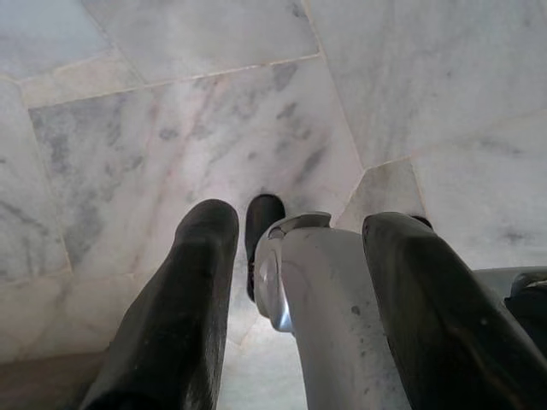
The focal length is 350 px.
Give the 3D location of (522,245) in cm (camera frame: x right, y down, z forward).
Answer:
(47.3, 7.6, 66.2)

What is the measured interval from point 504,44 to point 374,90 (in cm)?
24.7

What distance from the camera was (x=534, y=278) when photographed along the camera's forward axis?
250mm

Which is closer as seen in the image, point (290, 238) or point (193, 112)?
point (290, 238)

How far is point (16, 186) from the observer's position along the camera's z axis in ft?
1.98

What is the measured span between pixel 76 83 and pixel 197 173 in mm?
250

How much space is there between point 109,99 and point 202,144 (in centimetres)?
17.3

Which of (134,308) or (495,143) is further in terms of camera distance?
(495,143)

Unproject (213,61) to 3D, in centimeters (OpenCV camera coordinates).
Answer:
(-10.7, -24.5, 58.4)

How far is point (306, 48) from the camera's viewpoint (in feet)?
1.93

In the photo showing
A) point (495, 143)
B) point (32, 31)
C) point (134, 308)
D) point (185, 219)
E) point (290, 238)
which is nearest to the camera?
point (134, 308)

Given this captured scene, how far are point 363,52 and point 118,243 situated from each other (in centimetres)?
55.0

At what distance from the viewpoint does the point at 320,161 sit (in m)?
0.62

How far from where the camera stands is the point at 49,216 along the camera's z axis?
61.3cm

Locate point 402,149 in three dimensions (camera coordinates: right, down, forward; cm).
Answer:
(22.6, -10.1, 62.3)

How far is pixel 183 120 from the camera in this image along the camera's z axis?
59.7 centimetres

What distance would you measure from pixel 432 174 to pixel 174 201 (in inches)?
18.49

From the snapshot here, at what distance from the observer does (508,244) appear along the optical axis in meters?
0.66

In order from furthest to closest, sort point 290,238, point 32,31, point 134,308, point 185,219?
point 32,31
point 290,238
point 185,219
point 134,308

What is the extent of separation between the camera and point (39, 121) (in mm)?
587

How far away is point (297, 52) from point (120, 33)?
11.68 inches

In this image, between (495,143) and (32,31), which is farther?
(495,143)

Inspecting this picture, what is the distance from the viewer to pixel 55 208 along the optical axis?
0.61 m
